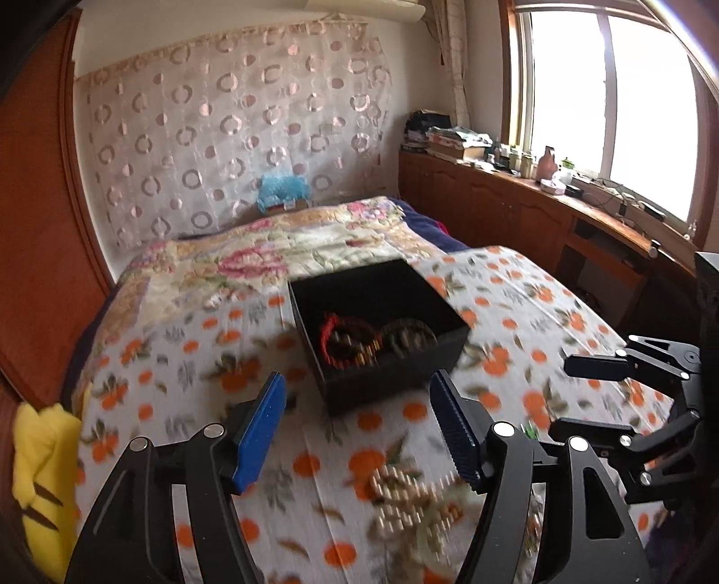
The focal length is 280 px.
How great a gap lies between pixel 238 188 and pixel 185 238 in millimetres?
730

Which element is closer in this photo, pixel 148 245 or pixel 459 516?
pixel 459 516

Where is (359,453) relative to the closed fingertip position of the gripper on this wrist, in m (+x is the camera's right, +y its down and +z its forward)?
(0.001, 0.077, 0.058)

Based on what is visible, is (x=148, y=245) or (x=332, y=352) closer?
(x=332, y=352)

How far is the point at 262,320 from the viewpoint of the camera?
304mm

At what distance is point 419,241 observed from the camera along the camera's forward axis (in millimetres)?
1106

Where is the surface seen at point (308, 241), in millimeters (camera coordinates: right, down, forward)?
(-211, -268, 1129)

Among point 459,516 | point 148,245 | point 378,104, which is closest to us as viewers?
point 459,516

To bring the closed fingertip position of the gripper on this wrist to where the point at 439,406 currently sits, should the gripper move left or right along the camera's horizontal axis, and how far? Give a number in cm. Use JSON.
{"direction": "right", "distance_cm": 3.3}

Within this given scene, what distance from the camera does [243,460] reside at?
68mm

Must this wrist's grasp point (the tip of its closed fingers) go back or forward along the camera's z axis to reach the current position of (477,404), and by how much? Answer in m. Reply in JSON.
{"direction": "back", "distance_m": 0.042}

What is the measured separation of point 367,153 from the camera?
190.4 cm

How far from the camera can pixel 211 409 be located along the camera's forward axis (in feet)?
0.69

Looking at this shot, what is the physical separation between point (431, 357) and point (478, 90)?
222.3cm

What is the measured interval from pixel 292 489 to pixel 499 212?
1.60 metres

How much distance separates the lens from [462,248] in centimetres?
107.0

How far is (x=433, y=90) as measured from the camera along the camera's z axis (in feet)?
5.71

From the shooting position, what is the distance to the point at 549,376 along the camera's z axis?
9.19 inches

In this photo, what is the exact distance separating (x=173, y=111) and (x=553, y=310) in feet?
7.01

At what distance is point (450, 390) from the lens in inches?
3.90

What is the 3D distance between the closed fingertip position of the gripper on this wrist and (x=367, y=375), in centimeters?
6.2

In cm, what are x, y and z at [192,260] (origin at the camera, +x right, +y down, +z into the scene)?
(-72.5, -19.5, 103.7)

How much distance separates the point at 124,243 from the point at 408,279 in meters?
2.19

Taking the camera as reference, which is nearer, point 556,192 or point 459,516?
point 459,516

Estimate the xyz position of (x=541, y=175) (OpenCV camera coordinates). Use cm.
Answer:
(103.3, -73.7, 118.7)

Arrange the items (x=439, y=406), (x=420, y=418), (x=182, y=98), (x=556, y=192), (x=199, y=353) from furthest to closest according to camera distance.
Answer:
(x=182, y=98) > (x=556, y=192) > (x=199, y=353) > (x=420, y=418) > (x=439, y=406)

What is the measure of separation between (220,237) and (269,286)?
565 mm
